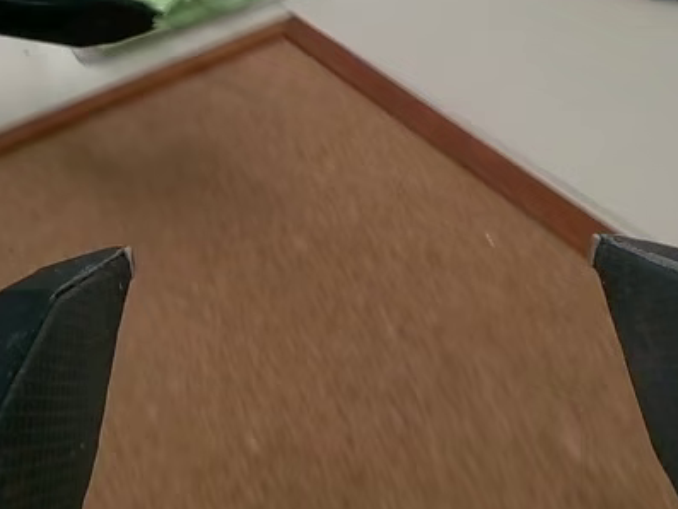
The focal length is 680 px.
> Which of these is closer to the viewer: pixel (272, 58) or pixel (183, 224)? Reply in plain English.
Between pixel (272, 58) and pixel (183, 224), the lens is nearest to pixel (183, 224).
> I'd like to know which is nearer the camera: pixel (434, 151) or pixel (284, 432). Reply in plain English.
Looking at pixel (434, 151) and pixel (284, 432), the camera sits closer to pixel (284, 432).
> how far is pixel (473, 311) from pixel (183, 224) in real life
Reply in plain English.
The distance from pixel (183, 224) to pixel (473, 311) is 12.1 cm.
> dist pixel (272, 58) to pixel (147, 366)? Reply in plain English.
The vector from pixel (272, 58) to pixel (147, 366) has a length of 19.6 cm.
